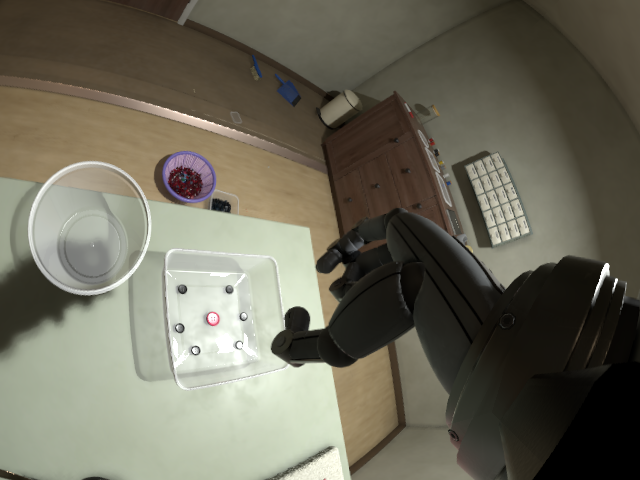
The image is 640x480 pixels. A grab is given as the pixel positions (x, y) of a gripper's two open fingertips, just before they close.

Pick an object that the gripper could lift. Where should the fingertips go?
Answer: [[209, 304], [214, 334]]

